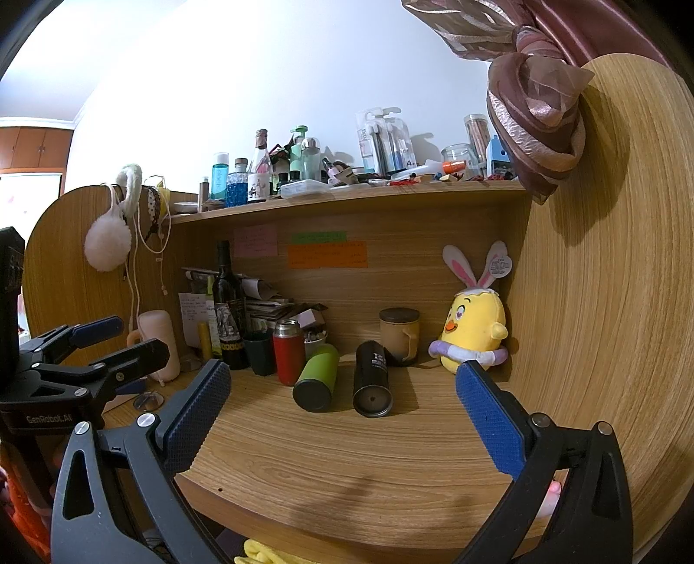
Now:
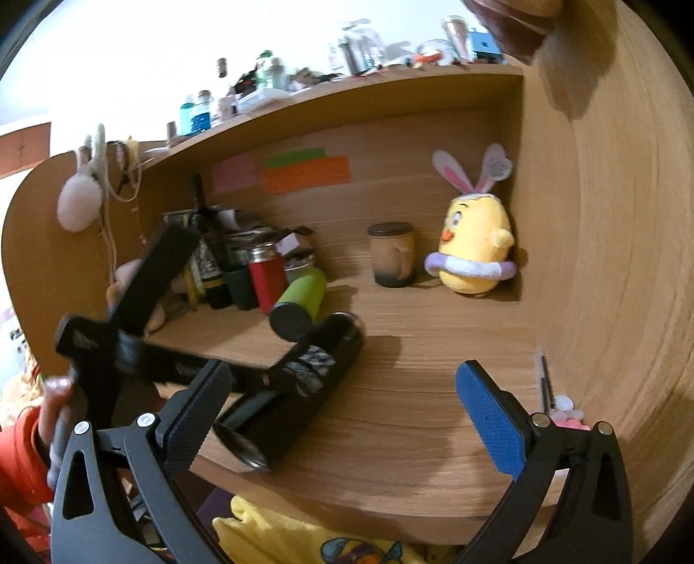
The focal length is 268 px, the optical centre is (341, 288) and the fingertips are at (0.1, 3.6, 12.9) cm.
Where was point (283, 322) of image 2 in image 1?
[305, 396]
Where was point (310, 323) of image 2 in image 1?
[329, 398]
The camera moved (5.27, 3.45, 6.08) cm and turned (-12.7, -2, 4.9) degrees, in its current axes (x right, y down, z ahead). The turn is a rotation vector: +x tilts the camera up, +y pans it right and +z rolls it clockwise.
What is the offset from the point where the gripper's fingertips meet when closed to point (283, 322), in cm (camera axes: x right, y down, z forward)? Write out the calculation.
Match in image 1: (305, 396)
Lens distortion: small
Without the rotation = (305, 396) rotated by (12.7, 2, -4.9) degrees = (323, 334)
Disparity in x = 323 - 283 = 40 px
Pixels from centre = 323 - 341 = -18 px
Depth = (focal length × move right - pixels from centre × move ahead) / disparity = (268 × 5.27 - (-18) × 6.08) / 40 = (1412.36 - (-109.44)) / 40 = 1521.8 / 40 = 38.0 cm
Right of the camera ≈ -8.4 cm
Down from the camera ≈ 5.0 cm
Offset = (right, down, depth) - fingertips = (-8.4, 5.0, 38.0) - (0.1, 3.6, 12.9) = (-8.5, 1.4, 25.1) cm
Between the fingers? no
